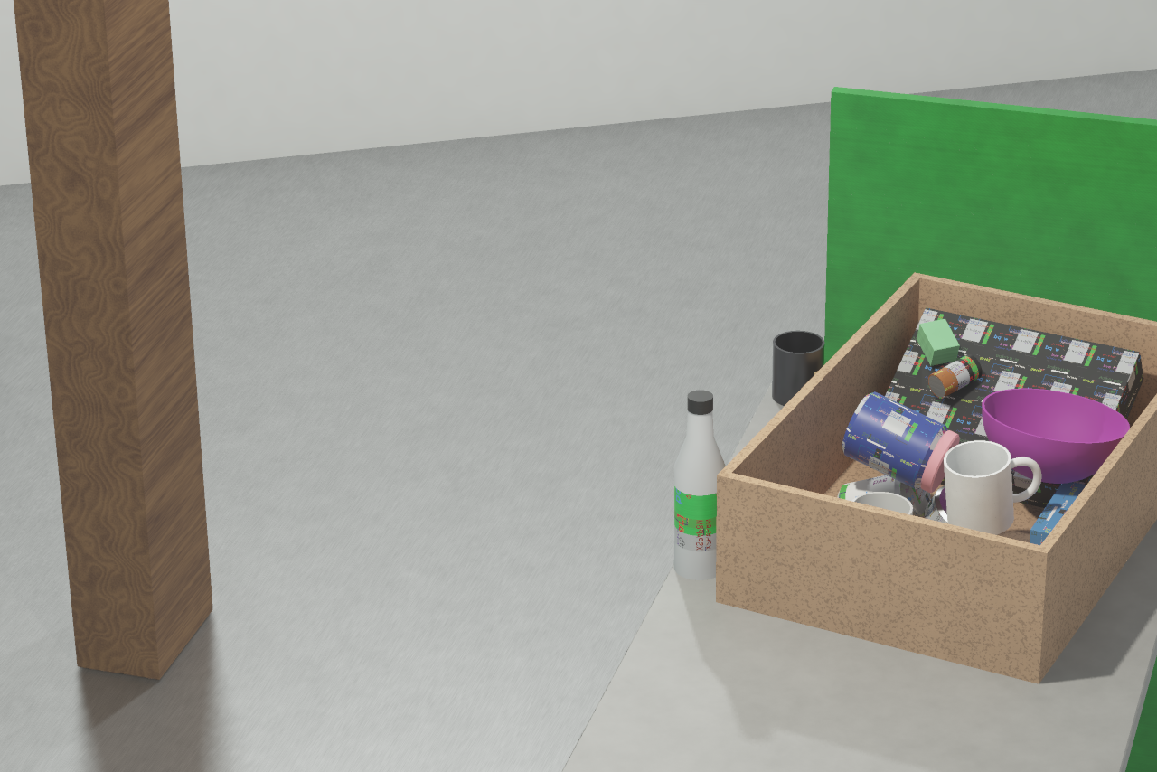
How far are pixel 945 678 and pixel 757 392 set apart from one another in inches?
95.60

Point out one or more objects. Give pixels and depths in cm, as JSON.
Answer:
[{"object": "block", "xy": [937, 342], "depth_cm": 410.9}, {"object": "mug", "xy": [983, 485], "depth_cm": 380.5}]

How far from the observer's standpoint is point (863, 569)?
12.240ft

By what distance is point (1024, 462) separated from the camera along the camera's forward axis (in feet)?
12.595

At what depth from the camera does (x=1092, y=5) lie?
7384mm

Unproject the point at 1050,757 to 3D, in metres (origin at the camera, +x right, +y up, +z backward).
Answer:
(0.511, -0.402, -3.556)

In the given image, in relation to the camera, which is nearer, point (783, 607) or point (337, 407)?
point (783, 607)

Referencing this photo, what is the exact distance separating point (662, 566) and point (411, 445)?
2.040 feet

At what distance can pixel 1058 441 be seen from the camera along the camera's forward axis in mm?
3858

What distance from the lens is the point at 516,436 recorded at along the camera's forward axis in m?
5.963

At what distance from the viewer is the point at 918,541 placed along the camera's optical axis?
367.9 centimetres

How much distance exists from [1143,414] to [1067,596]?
0.293 m

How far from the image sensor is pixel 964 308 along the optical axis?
4215mm

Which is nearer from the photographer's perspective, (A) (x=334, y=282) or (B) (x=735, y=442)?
(B) (x=735, y=442)

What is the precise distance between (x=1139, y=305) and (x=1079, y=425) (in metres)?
0.580

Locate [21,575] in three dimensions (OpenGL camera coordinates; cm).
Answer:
(-94.0, -32.0, -554.4)

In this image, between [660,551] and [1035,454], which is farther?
[660,551]

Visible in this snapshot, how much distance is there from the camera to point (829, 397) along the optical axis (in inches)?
158.10
